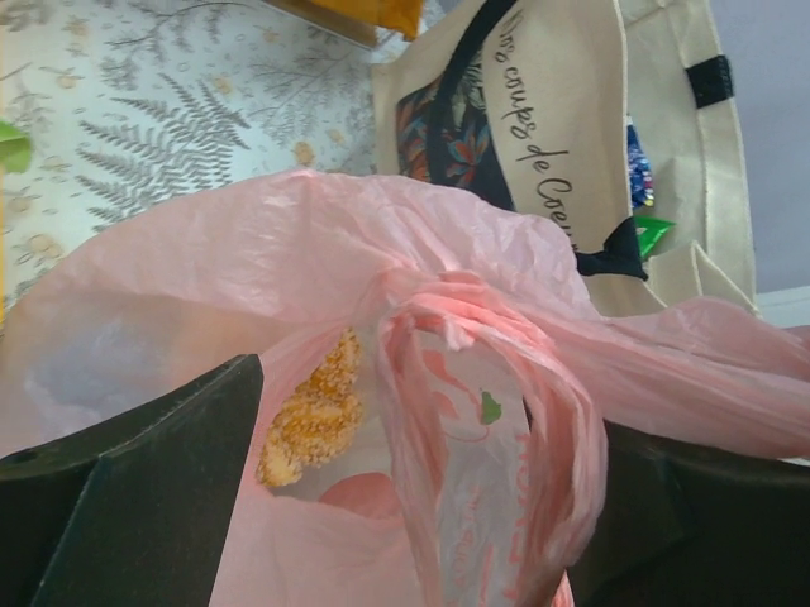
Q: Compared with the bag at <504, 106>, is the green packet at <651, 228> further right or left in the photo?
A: right
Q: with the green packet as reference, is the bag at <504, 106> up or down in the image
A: up
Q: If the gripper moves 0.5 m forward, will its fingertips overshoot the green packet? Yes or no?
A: yes
